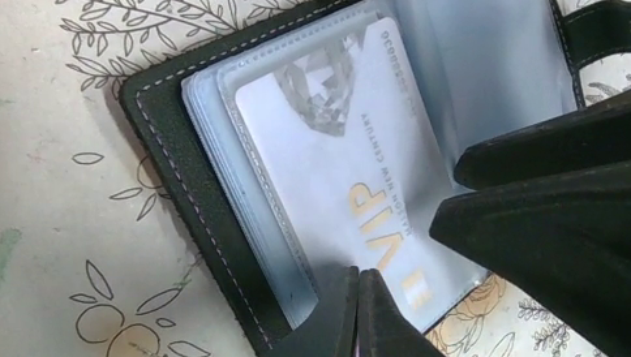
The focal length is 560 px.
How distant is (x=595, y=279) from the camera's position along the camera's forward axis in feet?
0.45

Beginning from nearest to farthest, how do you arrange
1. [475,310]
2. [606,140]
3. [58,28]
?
[58,28], [606,140], [475,310]

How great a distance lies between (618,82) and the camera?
23.2 centimetres

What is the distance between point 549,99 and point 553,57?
0.01 meters

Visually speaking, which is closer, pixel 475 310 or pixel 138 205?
pixel 138 205

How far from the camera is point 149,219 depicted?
135 mm

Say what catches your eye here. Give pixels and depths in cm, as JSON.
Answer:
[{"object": "grey-white VIP card", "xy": [347, 164], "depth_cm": 14.9}]

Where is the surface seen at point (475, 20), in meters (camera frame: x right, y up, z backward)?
(0.050, 0.050, -0.175)

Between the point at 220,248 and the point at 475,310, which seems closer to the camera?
the point at 220,248

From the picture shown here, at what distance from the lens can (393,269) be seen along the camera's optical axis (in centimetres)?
15.9

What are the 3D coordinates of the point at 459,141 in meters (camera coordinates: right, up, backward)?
(0.045, 0.012, -0.172)

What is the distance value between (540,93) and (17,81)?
15.7 centimetres

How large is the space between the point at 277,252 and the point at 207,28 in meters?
0.06

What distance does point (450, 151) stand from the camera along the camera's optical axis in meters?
0.17

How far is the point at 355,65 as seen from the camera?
0.15m

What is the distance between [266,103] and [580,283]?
92mm

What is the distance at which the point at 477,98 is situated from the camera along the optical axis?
17.6cm

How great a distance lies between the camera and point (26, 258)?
122mm
